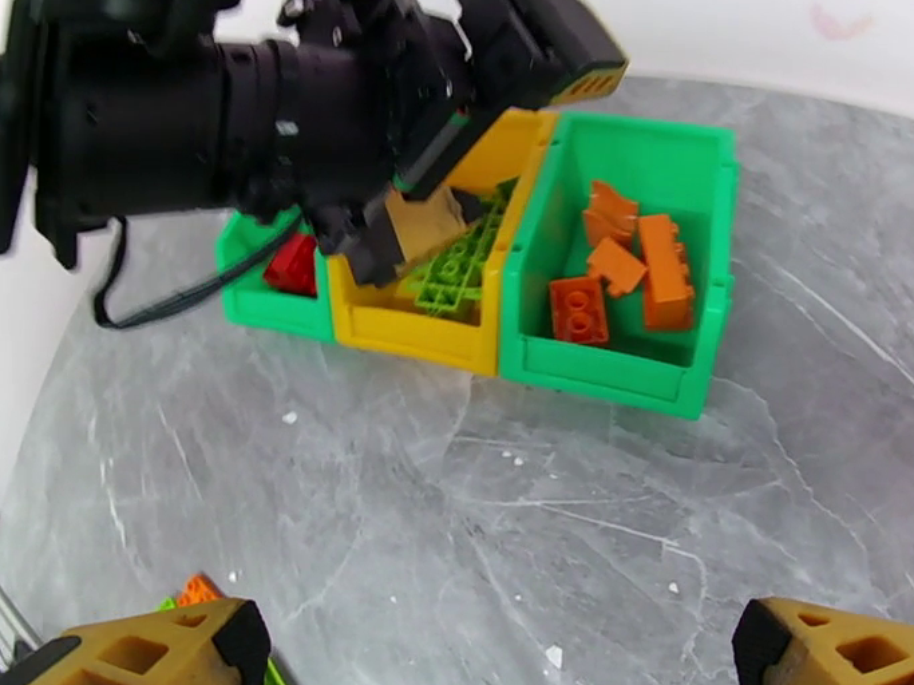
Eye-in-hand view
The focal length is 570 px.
In a left-right flipped copy of this image, is the gripper to the left or right of the red lego @ (289, 273)?
Answer: left
Which vertical edge of the frame is not the closest one to the red lego @ (289, 273), left or right?
Answer: right
